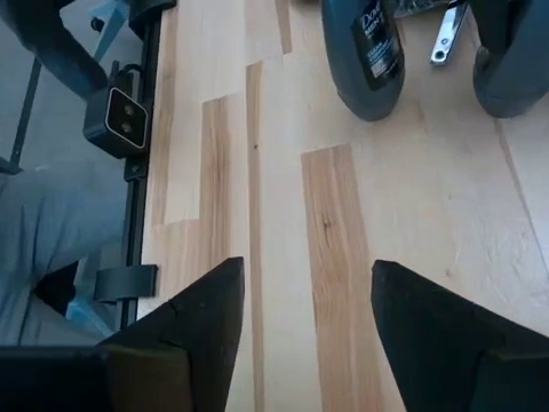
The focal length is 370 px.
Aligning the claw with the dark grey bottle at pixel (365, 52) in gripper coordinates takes 1.6 inches to the right and 2.5 inches up.
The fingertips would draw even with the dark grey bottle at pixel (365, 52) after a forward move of 5.0 inches.
